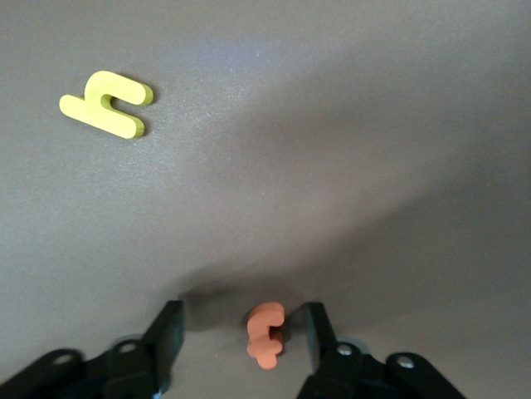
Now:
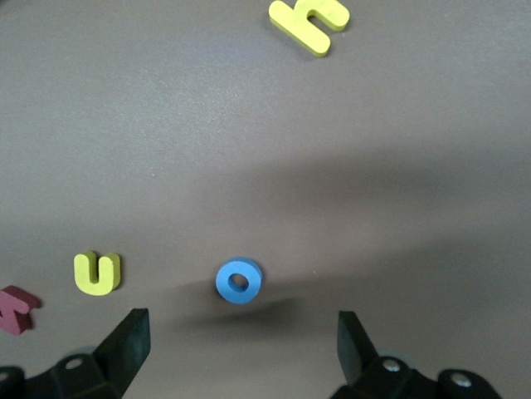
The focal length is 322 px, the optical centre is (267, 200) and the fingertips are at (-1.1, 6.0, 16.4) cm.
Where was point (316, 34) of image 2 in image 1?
[118, 119]
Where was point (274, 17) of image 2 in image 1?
[67, 113]
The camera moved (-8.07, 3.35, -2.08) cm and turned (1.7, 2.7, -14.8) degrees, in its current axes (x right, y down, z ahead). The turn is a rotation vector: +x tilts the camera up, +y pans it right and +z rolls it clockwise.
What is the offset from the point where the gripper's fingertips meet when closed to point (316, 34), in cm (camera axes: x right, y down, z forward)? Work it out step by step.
Match in image 1: (118, 119)
Lens distortion: small
Without the rotation = (118, 119) rotated by (-1.7, -2.7, 14.8) degrees = (126, 90)
Parallax in x = 126 - 316 = -190 px
Pixels from centre = 126 - 267 = -141 px
Depth = (focal length × move right - pixels from centre × move ahead) / parallax = (322 × (-8.07) - (-141) × (-2.08)) / (-190) = (-2598.54 - 293.28) / (-190) = -2891.82 / (-190) = 15.2 cm
Right of the camera = (x - centre x) × depth / focal length = (316 - 267) × 15.2 / 322 = 2.3 cm
Down from the camera = (y - centre y) × depth / focal length = (34 - 200) × 15.2 / 322 = -7.8 cm
From the fingertips = (right, down, depth) - fingertips = (2.3, -7.8, 15.2) - (-1.1, 6.0, 16.4) = (3.4, -13.8, -1.2) cm
Between the fingers? no
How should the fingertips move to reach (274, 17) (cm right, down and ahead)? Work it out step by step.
Match in image 1: (67, 113)
Lens distortion: small
Without the rotation = (67, 113) rotated by (-1.7, -2.7, 14.8) degrees = (76, 70)
Parallax in x = 76 - 274 = -198 px
Pixels from centre = 76 - 267 = -191 px
Depth = (focal length × move right - pixels from centre × move ahead) / parallax = (322 × (-8.07) - (-191) × (-2.08)) / (-198) = (-2598.54 - 397.28) / (-198) = -2995.82 / (-198) = 15.1 cm
Right of the camera = (x - centre x) × depth / focal length = (274 - 267) × 15.1 / 322 = 0.3 cm
Down from the camera = (y - centre y) × depth / focal length = (17 - 200) × 15.1 / 322 = -8.6 cm
From the fingertips = (right, down, depth) - fingertips = (0.3, -8.6, 15.1) - (-1.1, 6.0, 16.4) = (1.4, -14.6, -1.3) cm
Between the fingers? no
